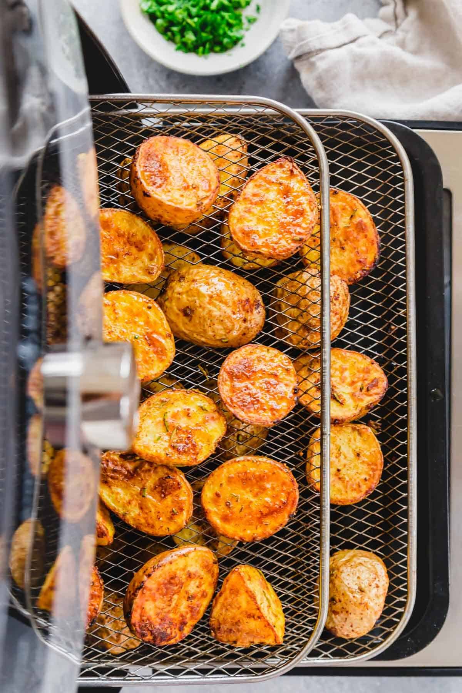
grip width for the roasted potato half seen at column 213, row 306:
3.8 centimetres
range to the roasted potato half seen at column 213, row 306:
43.8 centimetres
